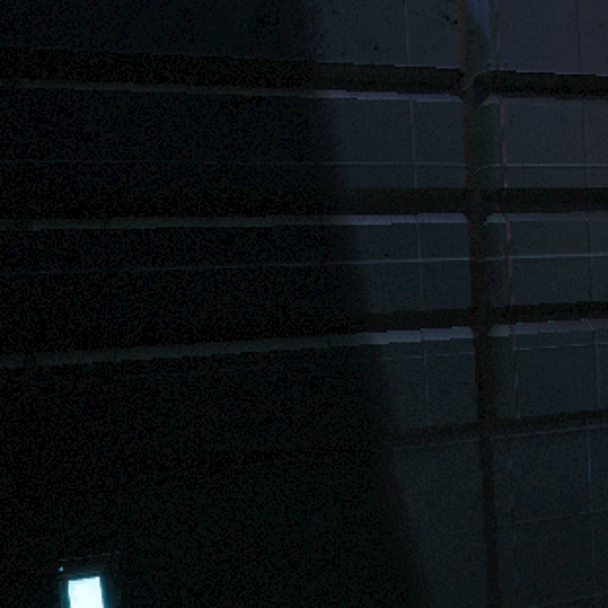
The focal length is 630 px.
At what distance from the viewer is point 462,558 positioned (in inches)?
196

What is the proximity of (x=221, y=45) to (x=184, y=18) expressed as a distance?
30 centimetres

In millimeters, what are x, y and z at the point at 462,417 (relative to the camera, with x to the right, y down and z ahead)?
(1286, 903, 4815)

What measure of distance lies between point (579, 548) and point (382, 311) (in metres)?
2.77

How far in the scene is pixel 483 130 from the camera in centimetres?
498

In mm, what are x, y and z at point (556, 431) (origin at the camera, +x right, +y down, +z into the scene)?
(2202, 1098, 5083)

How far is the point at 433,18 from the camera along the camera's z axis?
4.91 m

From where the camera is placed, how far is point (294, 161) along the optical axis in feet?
15.7

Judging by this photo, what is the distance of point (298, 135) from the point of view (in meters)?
4.80

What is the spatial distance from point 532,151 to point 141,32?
3036 millimetres

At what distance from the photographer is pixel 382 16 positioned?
16.0 feet

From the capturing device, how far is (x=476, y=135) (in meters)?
5.11

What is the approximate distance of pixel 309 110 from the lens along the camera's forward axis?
4813 millimetres

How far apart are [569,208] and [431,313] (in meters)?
1.62

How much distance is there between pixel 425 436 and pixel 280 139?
8.46 feet

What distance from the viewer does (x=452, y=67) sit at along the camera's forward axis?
4.91 metres

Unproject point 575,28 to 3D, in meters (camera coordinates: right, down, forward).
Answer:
(2.28, -2.30, 4.99)

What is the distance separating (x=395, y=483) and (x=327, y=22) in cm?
362
